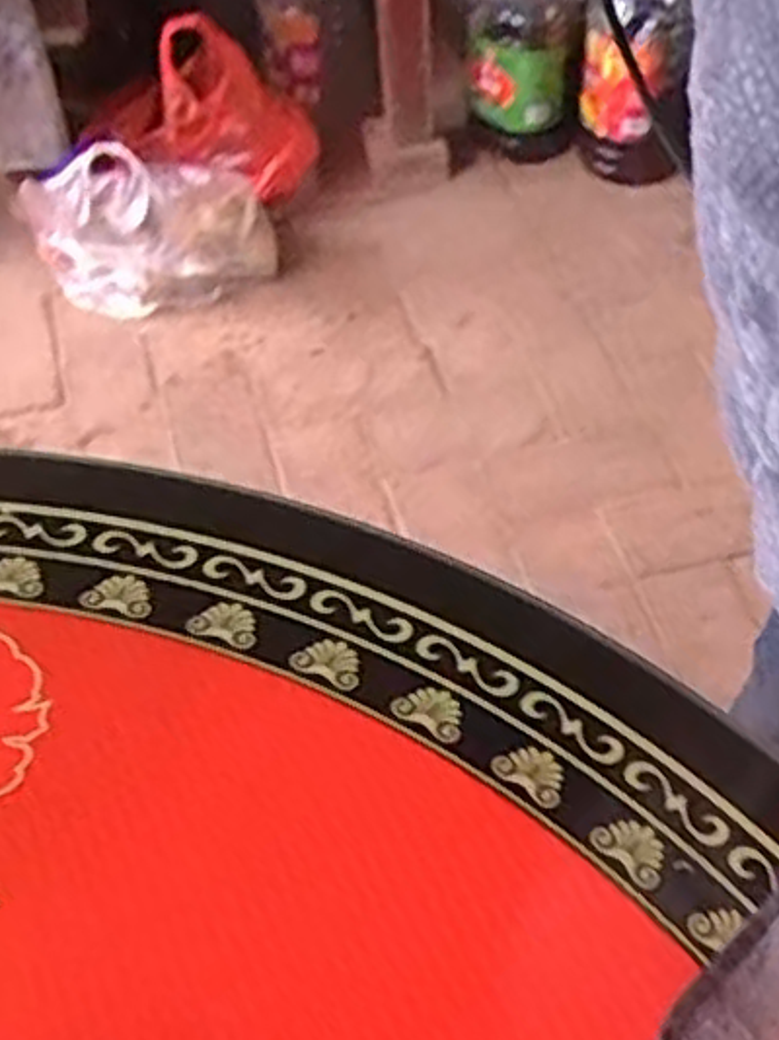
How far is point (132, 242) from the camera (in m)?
1.541
